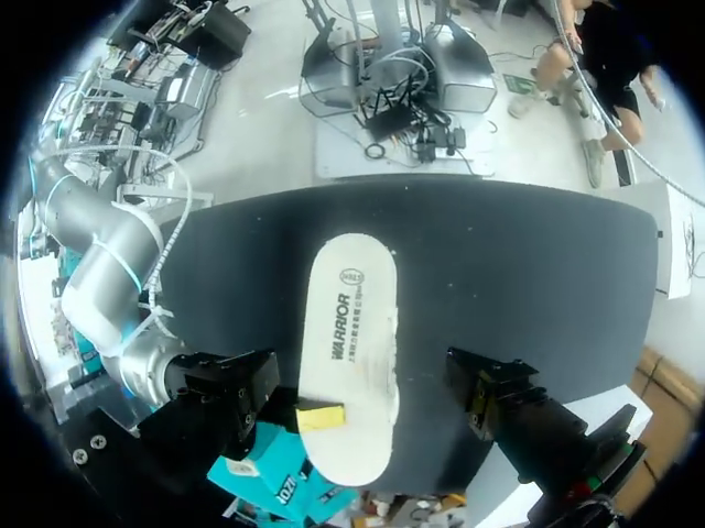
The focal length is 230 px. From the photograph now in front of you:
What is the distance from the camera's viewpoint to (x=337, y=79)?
2.203ft

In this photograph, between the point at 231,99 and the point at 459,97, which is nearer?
the point at 459,97

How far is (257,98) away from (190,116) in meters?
0.617

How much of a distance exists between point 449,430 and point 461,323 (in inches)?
8.40

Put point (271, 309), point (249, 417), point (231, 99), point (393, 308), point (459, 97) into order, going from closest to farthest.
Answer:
point (249, 417), point (393, 308), point (271, 309), point (459, 97), point (231, 99)

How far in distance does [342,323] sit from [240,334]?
30.8cm

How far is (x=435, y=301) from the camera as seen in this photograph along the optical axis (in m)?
0.296

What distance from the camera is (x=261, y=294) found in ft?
1.166

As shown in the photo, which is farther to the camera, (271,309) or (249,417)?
(271,309)

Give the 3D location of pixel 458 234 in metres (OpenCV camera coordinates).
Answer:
(0.127, -0.047, 0.278)

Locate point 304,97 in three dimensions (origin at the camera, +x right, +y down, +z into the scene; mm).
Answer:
(-221, -698, 723)

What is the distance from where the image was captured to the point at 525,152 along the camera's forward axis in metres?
0.818

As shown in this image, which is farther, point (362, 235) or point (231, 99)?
point (231, 99)

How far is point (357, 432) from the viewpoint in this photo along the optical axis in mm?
165

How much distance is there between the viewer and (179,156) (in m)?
1.193

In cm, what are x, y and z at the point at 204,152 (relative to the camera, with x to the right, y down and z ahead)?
(-109.1, -83.6, 120.5)

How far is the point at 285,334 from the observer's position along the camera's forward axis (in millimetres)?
356

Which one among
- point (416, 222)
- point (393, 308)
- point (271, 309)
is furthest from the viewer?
point (271, 309)

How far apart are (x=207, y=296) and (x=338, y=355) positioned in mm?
364

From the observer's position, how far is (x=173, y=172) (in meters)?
1.300

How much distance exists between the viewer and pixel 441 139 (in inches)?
31.00

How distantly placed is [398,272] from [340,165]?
2.656 feet

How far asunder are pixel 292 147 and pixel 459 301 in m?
1.142
